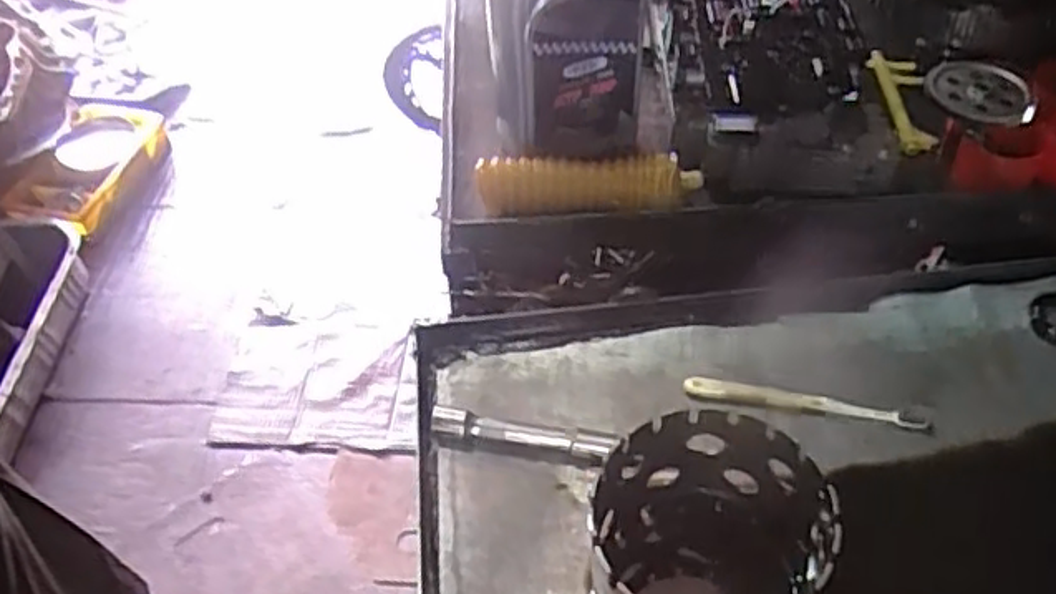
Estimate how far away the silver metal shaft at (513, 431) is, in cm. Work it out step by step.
Endpoints: (430, 421), (612, 450)
Actual size ≈ 13.7 cm
Size in the image = √((612 - 430)² + (450 - 421)²) = 184 px
Focal length ≈ 940 px
Distance = focal length · actual size / size in the image = 940 · 13.7 / 184 = 70.0 cm
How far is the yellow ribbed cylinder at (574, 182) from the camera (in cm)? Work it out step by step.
Endpoints: (474, 188), (702, 183)
Actual size ≈ 18.7 cm
Size in the image = √((702 - 474)² + (188 - 183)²) = 228 px
Distance = focal length · actual size / size in the image = 940 · 18.7 / 228 = 77.1 cm
